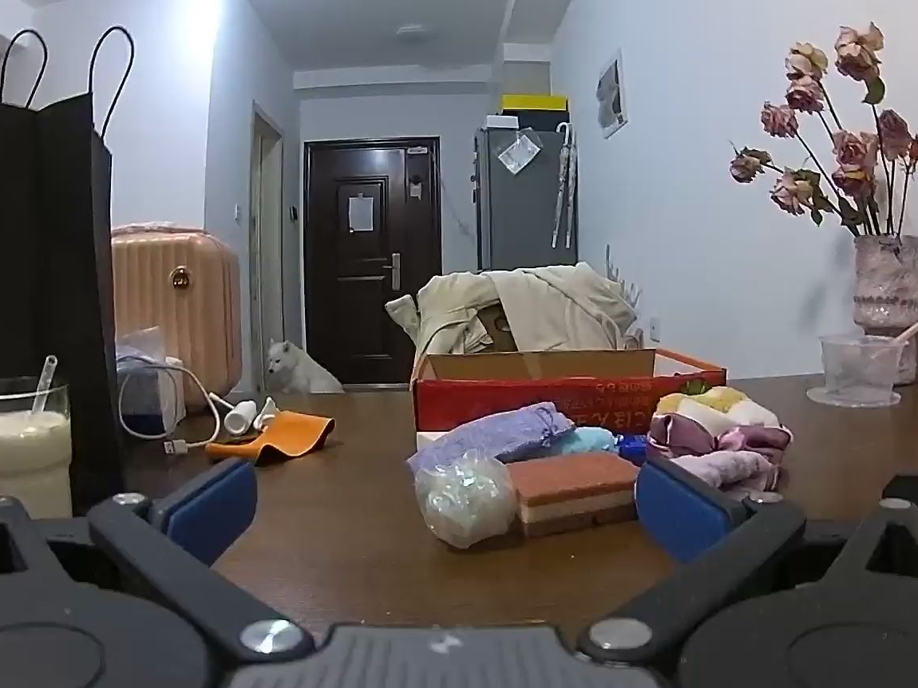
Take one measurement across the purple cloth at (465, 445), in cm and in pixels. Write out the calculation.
True size ≈ 14.2 cm
Opposite edges: (407, 460), (570, 421)
Size in pixels = √((570 - 407)² + (460 - 421)²) = 168 px
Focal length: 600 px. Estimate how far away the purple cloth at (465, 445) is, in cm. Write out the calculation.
Depth = focal length · true size / size in pixels = 600 · 14.2 / 168 = 50.7 cm
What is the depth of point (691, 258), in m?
1.826
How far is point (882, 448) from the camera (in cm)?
47.8
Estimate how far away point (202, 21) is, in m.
2.785
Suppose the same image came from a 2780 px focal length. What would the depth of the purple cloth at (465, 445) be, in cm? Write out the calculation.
Depth = focal length · true size / size in pixels = 2780 · 14.2 / 168 = 235.0 cm
